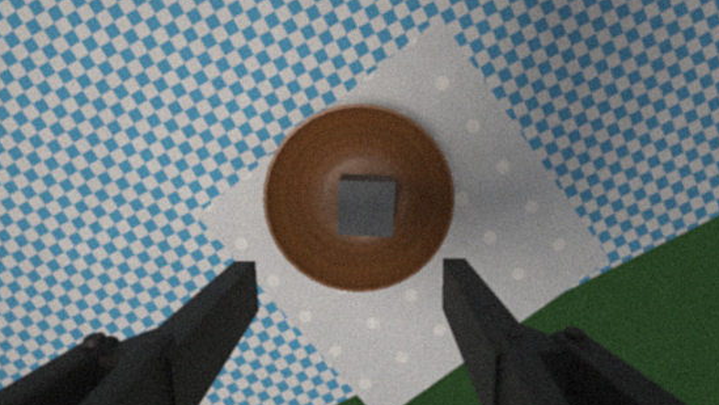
Checking: how far is point 507,127 from the block at 366,205 (millimetres)? Number only. -> 161
Calculate the distance from the bowl at 316,189 to point 607,21. I need it in millimetres. Number only. -> 314
Between point 53,38 and point 81,300, what's the distance (millimetres)? Number only. -> 255
How far does the block at 366,205 lie from the point of view of this shot (millimetres)? Number only. -> 329
Now find how far point 482,202 is from point 538,283. I need it in millimetres. Number only. -> 107
